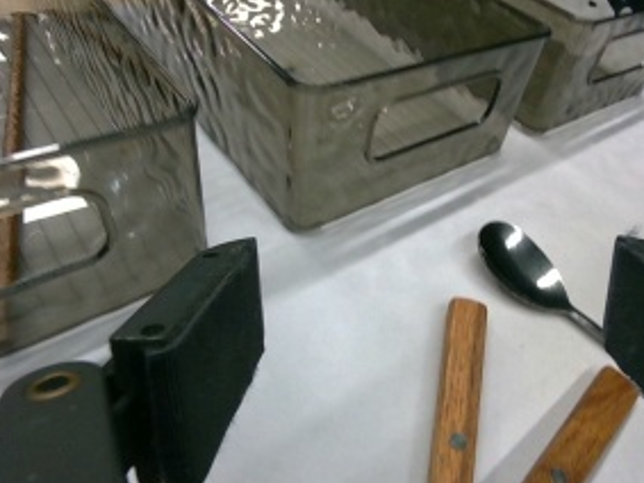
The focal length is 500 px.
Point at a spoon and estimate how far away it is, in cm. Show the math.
Location: (522, 267)
Edge pixels: (482, 227), (593, 338)
Span in pixels = √((593 − 482)² + (338 − 227)²) = 157 px
True span ≈ 7.0 cm
Distance = focal length × true span ÷ span in pixels = 500 × 7.0 ÷ 157 = 22.3 cm
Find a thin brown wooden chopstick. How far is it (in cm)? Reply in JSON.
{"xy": [5, 267], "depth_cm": 18.2}
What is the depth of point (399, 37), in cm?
34.9
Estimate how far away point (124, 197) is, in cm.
15.4
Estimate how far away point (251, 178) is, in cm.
23.9
